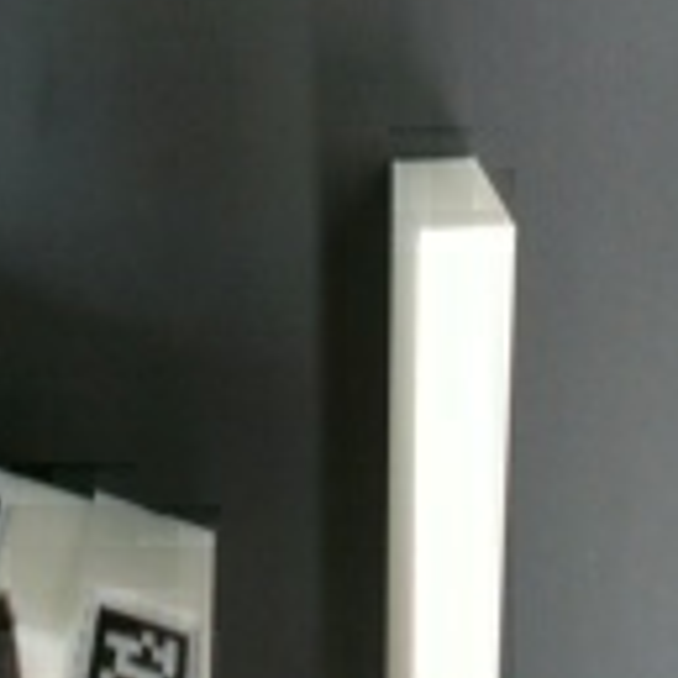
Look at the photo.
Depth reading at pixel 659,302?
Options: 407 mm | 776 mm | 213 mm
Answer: 213 mm
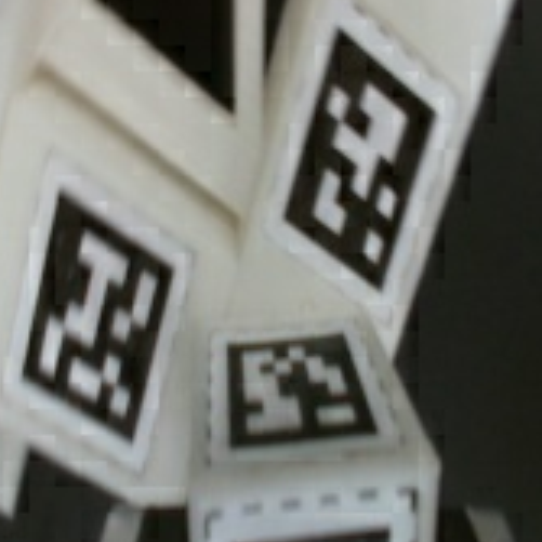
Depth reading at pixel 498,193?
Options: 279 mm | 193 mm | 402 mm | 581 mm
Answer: 193 mm
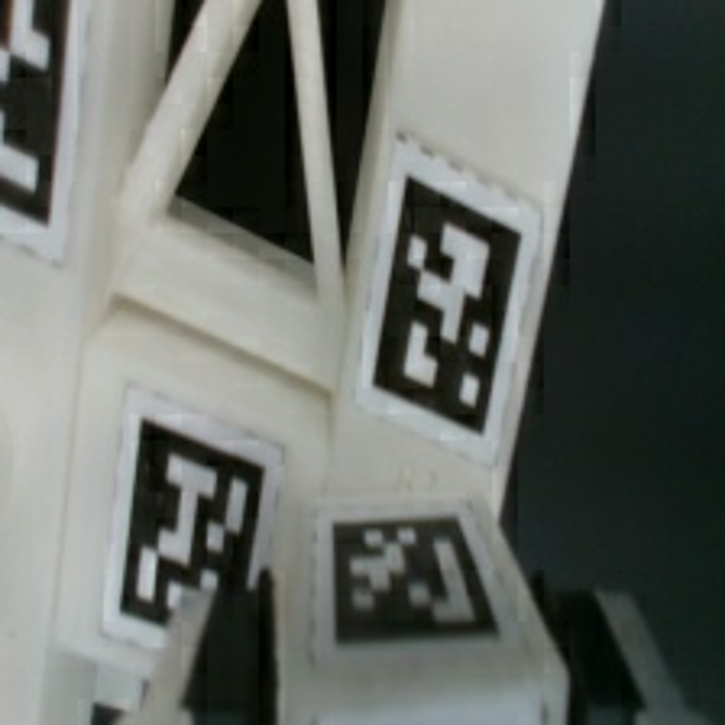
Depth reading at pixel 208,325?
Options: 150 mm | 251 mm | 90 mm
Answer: 90 mm
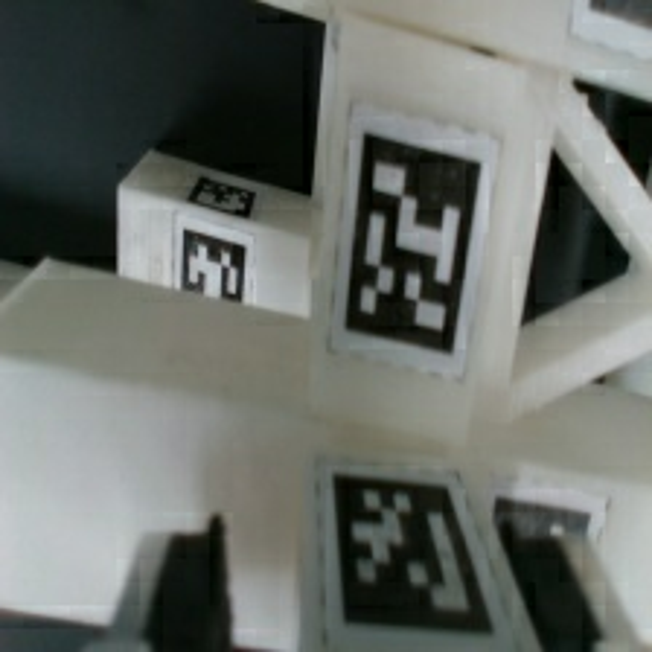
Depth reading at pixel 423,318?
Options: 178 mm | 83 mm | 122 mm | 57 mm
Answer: 83 mm
